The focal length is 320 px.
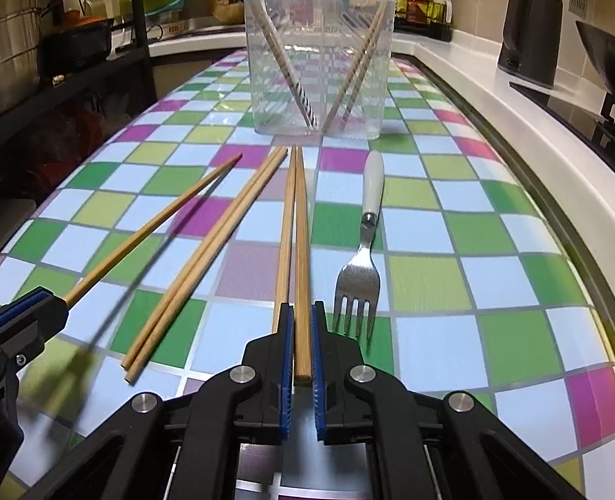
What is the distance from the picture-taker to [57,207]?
229mm

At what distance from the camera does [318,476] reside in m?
0.108

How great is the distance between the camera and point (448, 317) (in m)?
0.165

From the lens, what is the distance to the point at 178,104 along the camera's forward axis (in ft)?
1.331

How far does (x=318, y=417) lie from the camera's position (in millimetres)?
72

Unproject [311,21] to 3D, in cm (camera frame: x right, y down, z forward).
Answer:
(0.5, -21.9, 25.0)

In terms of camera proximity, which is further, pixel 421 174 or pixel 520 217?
pixel 421 174

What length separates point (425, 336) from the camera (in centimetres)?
15.8

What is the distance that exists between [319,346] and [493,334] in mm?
118

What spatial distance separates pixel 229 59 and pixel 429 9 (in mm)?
868

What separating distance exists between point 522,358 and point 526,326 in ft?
0.078

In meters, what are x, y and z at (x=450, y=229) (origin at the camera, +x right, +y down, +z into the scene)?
(0.105, -0.015, 0.218)

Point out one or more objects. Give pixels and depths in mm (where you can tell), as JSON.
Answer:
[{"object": "clear plastic holder", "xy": [319, 73]}, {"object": "checkered table", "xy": [482, 260], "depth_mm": 195}, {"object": "white-handled fork", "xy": [366, 239], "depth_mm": 208}]

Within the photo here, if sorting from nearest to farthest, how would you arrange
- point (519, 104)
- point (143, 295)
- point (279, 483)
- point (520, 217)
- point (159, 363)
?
point (279, 483)
point (159, 363)
point (143, 295)
point (520, 217)
point (519, 104)

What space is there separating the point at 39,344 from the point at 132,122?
0.373m

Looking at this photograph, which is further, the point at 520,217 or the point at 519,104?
the point at 519,104

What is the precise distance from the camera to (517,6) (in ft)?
1.374

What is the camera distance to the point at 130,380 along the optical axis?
0.431 feet
